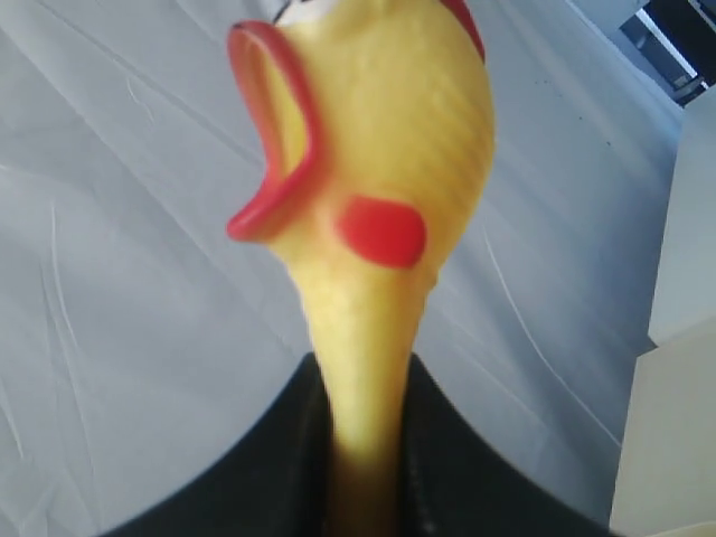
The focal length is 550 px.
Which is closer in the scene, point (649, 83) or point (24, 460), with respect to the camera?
point (24, 460)

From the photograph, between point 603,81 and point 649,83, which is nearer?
point 603,81

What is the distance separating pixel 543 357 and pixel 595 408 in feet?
0.38

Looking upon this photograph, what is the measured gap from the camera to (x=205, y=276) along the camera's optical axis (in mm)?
595

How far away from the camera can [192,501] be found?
6.5 centimetres

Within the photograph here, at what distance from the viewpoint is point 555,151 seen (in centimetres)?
127.1

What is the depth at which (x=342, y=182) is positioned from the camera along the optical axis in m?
0.09

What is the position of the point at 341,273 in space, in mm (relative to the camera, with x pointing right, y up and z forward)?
(-2, -5, 87)

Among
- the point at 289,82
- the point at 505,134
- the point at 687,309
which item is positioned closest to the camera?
the point at 289,82

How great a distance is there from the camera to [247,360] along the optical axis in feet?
1.88

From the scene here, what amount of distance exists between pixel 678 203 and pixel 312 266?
1.28 meters

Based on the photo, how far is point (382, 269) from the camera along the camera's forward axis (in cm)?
8.7

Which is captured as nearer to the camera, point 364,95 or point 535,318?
point 364,95

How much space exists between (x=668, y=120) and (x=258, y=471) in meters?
2.22

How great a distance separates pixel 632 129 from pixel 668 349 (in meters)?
1.10

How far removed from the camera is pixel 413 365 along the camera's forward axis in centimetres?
10.8

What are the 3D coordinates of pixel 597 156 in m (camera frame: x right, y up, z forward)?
(0.609, 0.221, 1.401)

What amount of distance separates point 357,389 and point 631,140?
1.75m

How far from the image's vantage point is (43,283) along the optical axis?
497 mm

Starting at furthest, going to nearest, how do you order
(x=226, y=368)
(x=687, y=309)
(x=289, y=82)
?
(x=687, y=309) > (x=226, y=368) > (x=289, y=82)

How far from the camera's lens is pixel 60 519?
41.6 cm

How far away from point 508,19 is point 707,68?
362.3cm

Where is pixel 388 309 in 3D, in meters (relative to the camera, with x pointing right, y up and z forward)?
(0.005, -0.011, 0.089)
